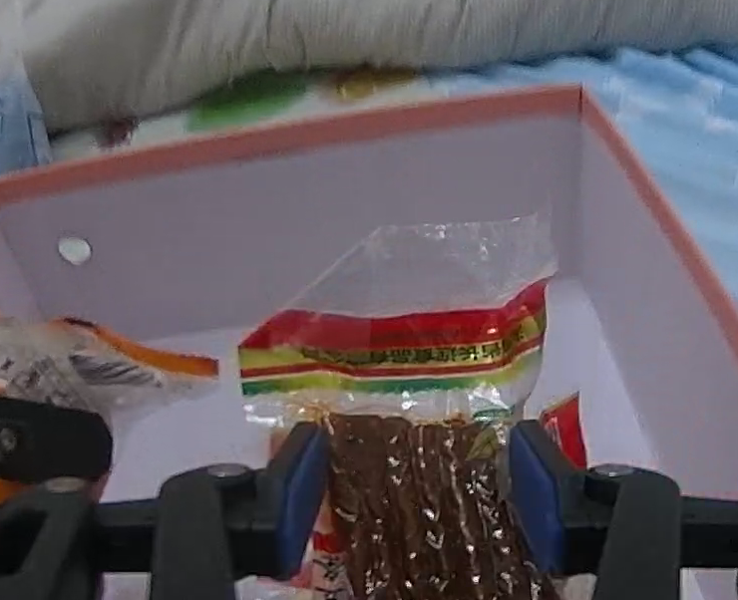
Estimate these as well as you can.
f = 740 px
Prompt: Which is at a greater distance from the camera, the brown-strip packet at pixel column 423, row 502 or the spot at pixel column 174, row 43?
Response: The spot at pixel column 174, row 43.

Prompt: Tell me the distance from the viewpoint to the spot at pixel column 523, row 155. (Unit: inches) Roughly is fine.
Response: 14in.

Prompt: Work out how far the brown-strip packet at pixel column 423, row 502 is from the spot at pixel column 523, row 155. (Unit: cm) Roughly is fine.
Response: 24cm.

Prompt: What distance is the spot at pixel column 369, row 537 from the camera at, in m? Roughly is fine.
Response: 0.14m.

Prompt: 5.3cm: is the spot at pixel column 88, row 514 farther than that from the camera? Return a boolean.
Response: True

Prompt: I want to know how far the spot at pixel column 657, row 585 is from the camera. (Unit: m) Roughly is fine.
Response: 0.07m.

